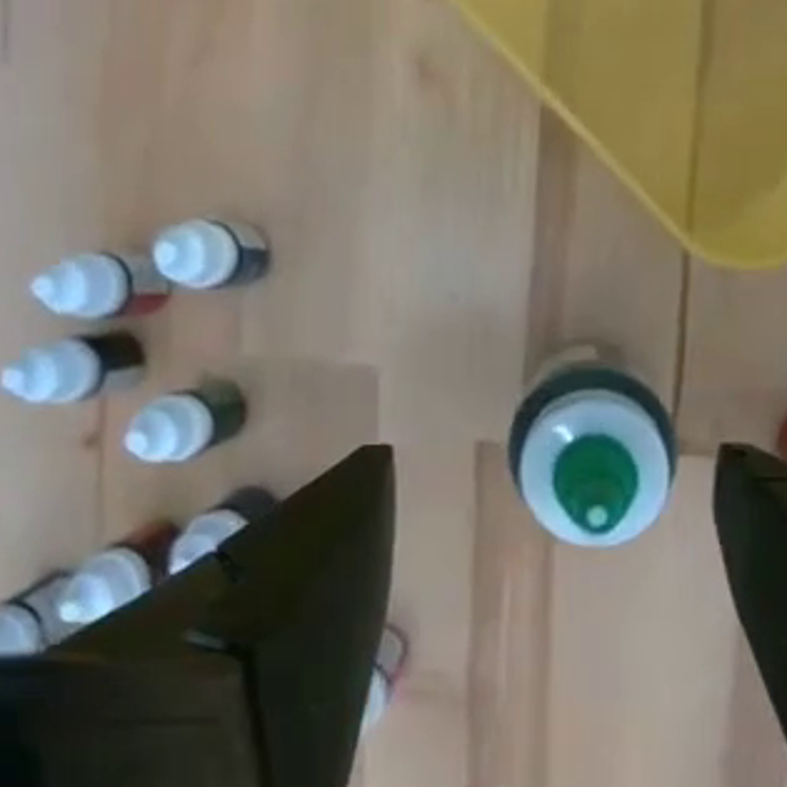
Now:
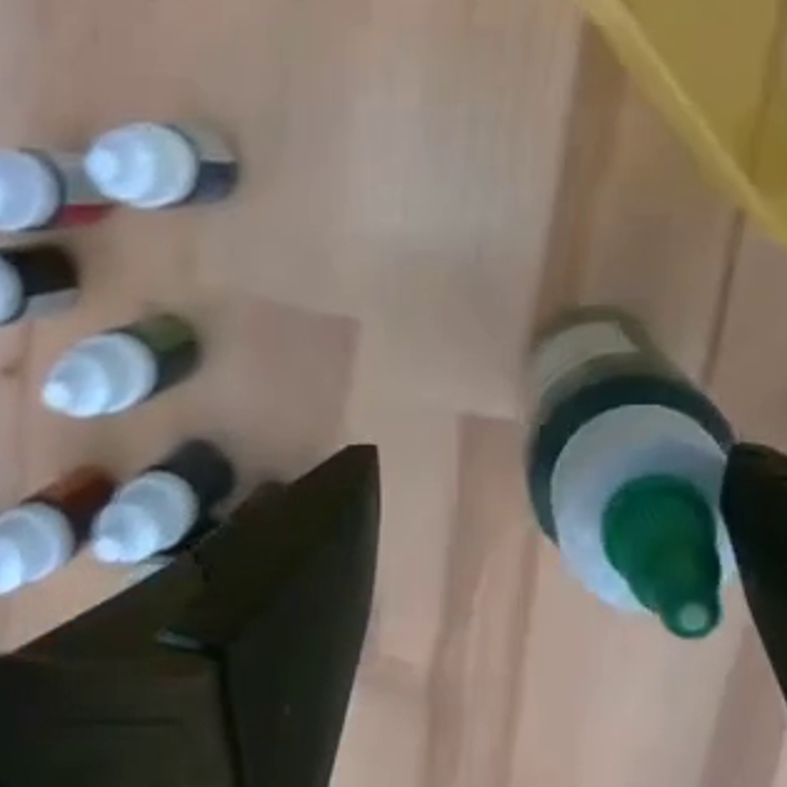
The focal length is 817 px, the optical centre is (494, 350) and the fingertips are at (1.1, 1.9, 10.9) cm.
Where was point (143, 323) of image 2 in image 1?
[200, 385]
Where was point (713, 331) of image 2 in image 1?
[678, 347]
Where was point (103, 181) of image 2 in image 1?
[165, 266]
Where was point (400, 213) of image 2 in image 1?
[406, 277]
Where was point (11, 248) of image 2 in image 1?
[92, 334]
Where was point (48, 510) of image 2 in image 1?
[129, 553]
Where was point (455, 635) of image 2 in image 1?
[486, 647]
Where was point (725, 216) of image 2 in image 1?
[677, 255]
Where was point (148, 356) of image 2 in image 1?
[206, 411]
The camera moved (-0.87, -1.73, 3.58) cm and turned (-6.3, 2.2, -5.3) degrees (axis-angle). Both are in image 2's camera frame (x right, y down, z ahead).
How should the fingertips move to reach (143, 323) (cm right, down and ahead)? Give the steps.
In image 1: (200, 385)
Lens distortion: small
Corrected for the turn = (200, 385) rotated by (6.3, -2.2, 5.3) degrees = (165, 266)
Shift in y = 266 − 323 = -57 px
Pixels from centre = 266 − 350 = -84 px
Depth = (focal length × move down − pixels from centre × move ahead) ÷ shift = (817 × (-1.73) − (-84) × 3.58) ÷ (-57) = (-1413.41 − (-300.72)) ÷ (-57) = -1112.69 ÷ (-57) = 19.5 cm
Right of the camera = (x − centre x) × depth ÷ focal length = (143 − 494) × 19.5 ÷ 817 = -8.4 cm
Down from the camera = (y − centre y) × depth ÷ focal length = (323 − 350) × 19.5 ÷ 817 = -0.6 cm
Offset = (right, down, depth) − fingertips = (-8.4, -0.6, 19.5) − (1.1, 1.9, 10.9) = (-9.5, -2.5, 8.6) cm
Between the fingers? no
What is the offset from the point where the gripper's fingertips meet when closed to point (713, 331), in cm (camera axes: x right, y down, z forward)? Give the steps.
In image 1: (678, 347)
Lens distortion: small
Corrected for the turn = (678, 347) rotated by (6.3, -2.2, 5.3) degrees = (650, 273)
Shift in x = 650 − 713 = -63 px
Pixels from centre = 650 − 494 = 156 px
Depth = (focal length × move right − pixels from centre × move ahead) ÷ shift = (817 × (-0.87) − 156 × 3.58) ÷ (-63) = (-710.79 − 558.48) ÷ (-63) = -1269.27 ÷ (-63) = 20.1 cm
Right of the camera = (x − centre x) × depth ÷ focal length = (713 − 494) × 20.1 ÷ 817 = 5.4 cm
Down from the camera = (y − centre y) × depth ÷ focal length = (331 − 350) × 20.1 ÷ 817 = -0.5 cm
Offset = (right, down, depth) − fingertips = (5.4, -0.5, 20.1) − (1.1, 1.9, 10.9) = (4.3, -2.4, 9.2) cm
Between the fingers? no
